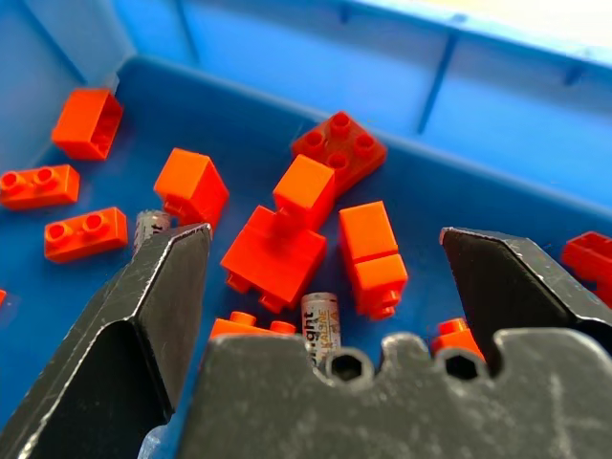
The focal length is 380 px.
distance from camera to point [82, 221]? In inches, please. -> 6.0 in.
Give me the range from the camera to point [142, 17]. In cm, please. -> 18.2 cm.
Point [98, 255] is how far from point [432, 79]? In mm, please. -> 152 mm.
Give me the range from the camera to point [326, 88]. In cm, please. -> 16.7 cm.
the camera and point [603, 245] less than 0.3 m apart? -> Yes.
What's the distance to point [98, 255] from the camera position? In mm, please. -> 158 mm.
